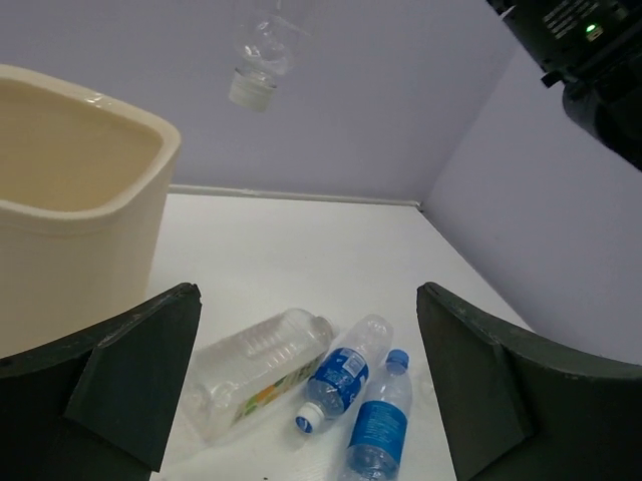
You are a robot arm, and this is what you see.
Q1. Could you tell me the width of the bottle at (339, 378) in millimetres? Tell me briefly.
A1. The bottle at (339, 378) has a width of 58 mm.

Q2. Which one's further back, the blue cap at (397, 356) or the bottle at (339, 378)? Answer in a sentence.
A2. Of the blue cap at (397, 356) and the bottle at (339, 378), the one with the larger depth is the blue cap.

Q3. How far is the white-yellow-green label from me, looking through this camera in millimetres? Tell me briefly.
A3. The depth of the white-yellow-green label is 483 mm.

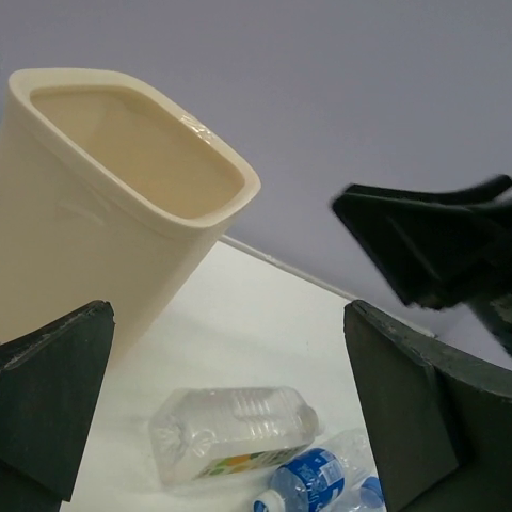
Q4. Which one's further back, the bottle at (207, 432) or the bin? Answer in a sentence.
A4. Of the bottle at (207, 432) and the bin, the one with the larger depth is the bottle.

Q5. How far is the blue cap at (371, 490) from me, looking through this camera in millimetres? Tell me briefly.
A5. The depth of the blue cap at (371, 490) is 534 mm.

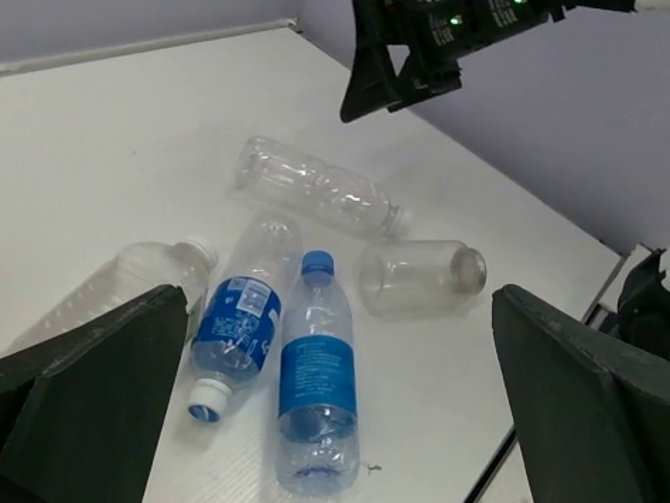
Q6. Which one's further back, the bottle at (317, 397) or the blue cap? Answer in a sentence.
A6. Of the bottle at (317, 397) and the blue cap, the one with the larger depth is the blue cap.

